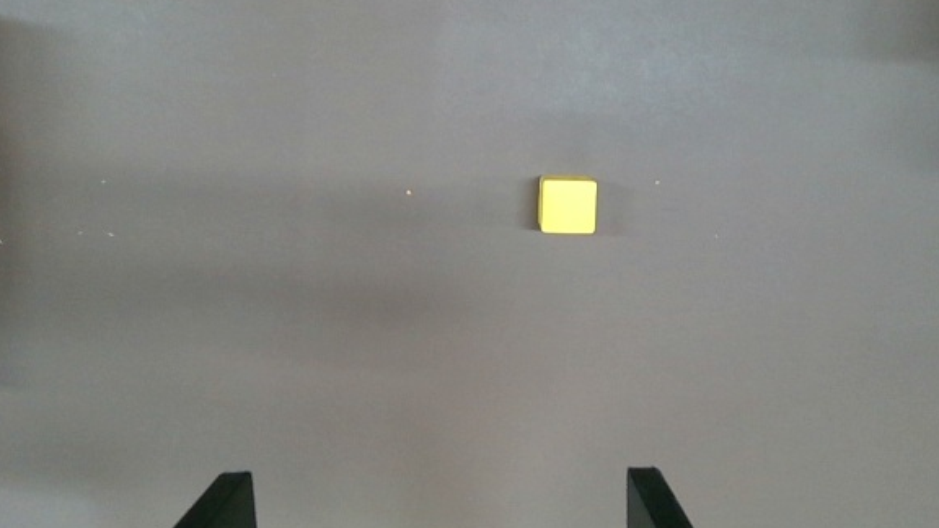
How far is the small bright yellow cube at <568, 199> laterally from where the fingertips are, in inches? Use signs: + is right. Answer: +3.7
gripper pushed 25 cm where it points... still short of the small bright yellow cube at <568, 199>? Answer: Yes.
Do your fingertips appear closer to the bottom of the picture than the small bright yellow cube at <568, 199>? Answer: Yes.
